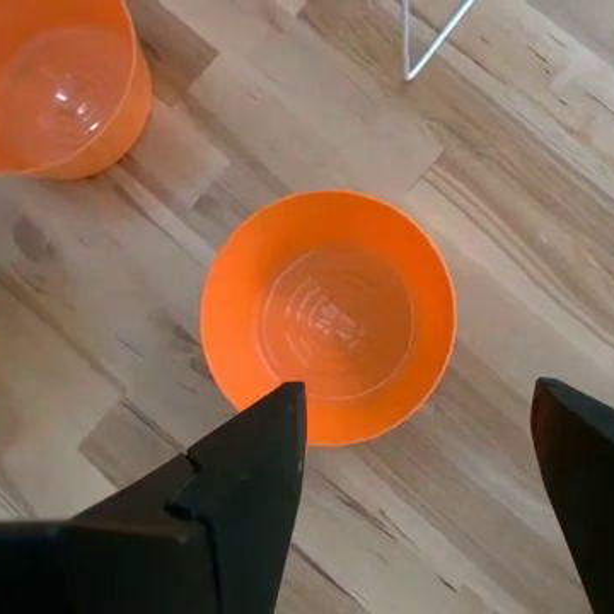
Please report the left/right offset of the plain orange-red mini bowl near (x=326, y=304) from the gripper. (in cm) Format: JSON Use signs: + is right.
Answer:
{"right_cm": -3.8}
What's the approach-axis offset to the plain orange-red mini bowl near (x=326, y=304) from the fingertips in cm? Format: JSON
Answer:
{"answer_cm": 18.7}
